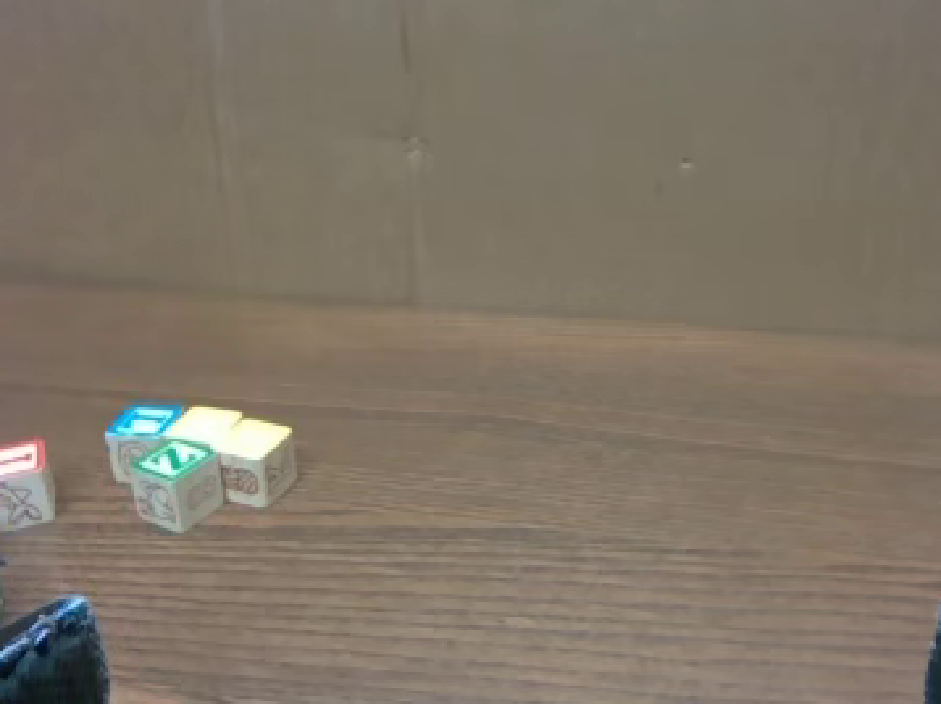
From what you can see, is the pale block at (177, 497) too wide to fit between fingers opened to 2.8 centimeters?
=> Yep
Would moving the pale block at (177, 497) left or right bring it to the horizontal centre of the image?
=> Right
